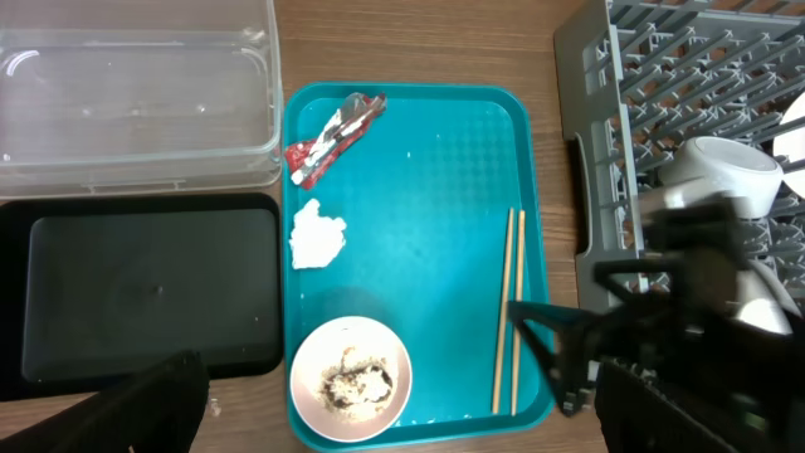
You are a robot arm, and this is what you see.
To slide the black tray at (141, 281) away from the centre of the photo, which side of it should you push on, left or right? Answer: right
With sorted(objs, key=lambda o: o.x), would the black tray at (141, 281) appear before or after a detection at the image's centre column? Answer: before
